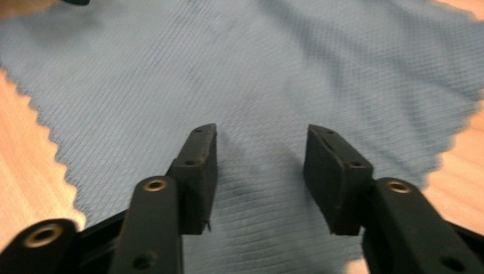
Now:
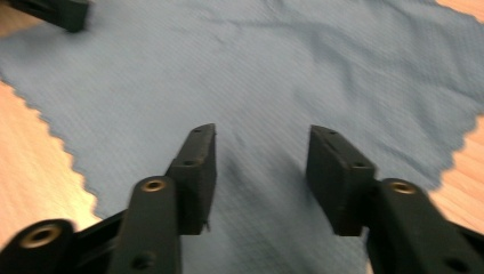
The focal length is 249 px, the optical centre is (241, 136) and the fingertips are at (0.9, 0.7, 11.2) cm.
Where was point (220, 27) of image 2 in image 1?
[214, 18]
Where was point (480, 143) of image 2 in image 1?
[468, 141]
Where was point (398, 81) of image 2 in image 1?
[390, 78]
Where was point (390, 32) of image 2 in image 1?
[383, 26]
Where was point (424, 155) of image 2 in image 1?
[411, 153]
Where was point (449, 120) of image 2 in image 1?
[440, 118]
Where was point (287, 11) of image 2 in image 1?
[279, 3]
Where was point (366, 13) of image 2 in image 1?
[360, 6]
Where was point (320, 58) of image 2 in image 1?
[310, 53]
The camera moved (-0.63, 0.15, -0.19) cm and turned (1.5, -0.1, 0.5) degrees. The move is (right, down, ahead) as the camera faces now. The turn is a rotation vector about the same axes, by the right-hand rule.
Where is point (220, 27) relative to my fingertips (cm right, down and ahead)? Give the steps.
In image 1: (214, 18)
Lens distortion: small
Without the rotation = (214, 18) rotated by (-1.5, 0.1, -0.5) degrees = (214, 26)
Disparity in x = 214 − 220 = -6 px, too small to triangulate
Depth ≈ 16.5 cm
Right of the camera = (x − centre x) × depth / focal length = (220 − 241) × 16.5 / 249 = -1.4 cm
Down from the camera = (y − centre y) × depth / focal length = (27 − 136) × 16.5 / 249 = -7.2 cm
Offset = (right, down, depth) − fingertips = (-1.4, -7.2, 16.5) − (0.9, 0.7, 11.2) = (-2.3, -7.9, 5.3) cm
Between the fingers? no
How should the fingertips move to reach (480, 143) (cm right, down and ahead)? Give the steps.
In image 1: (468, 141)
Lens distortion: small, but the parallax is too slight for a reliable depth
Depth ≈ 11.7 cm
Right of the camera = (x − centre x) × depth / focal length = (480 − 241) × 11.7 / 249 = 11.2 cm
Down from the camera = (y − centre y) × depth / focal length = (143 − 136) × 11.7 / 249 = 0.3 cm
Offset = (right, down, depth) − fingertips = (11.2, 0.3, 11.7) − (0.9, 0.7, 11.2) = (10.3, -0.4, 0.5) cm
Between the fingers? no
